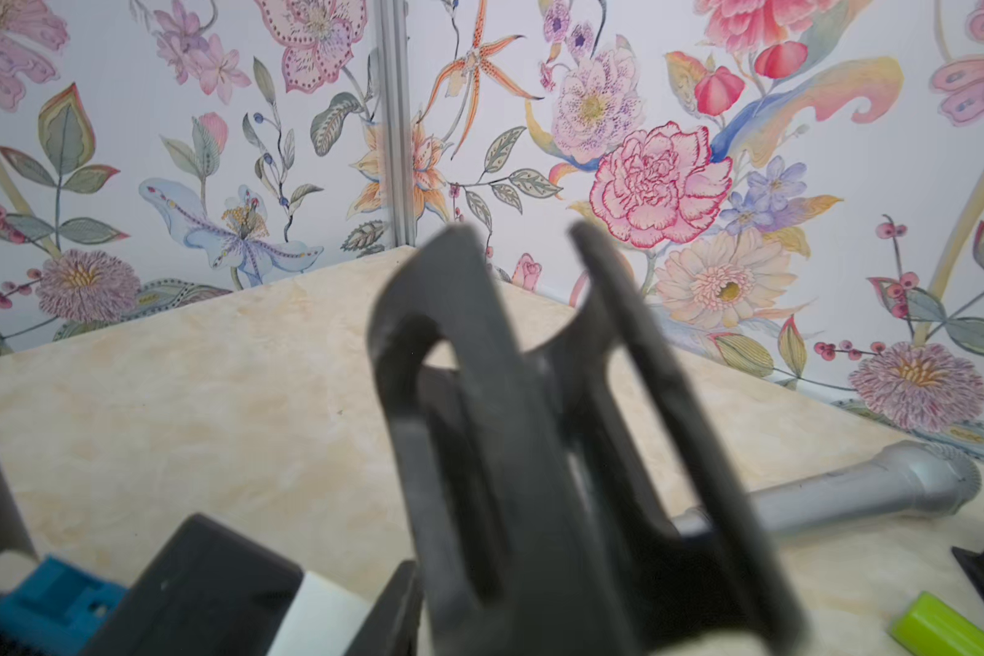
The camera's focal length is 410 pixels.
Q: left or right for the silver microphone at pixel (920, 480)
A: Right.
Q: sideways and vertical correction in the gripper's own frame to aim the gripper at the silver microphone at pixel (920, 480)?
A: Right 291 mm / down 110 mm.
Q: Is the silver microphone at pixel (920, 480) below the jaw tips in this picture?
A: No.
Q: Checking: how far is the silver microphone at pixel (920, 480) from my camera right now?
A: 282 mm.
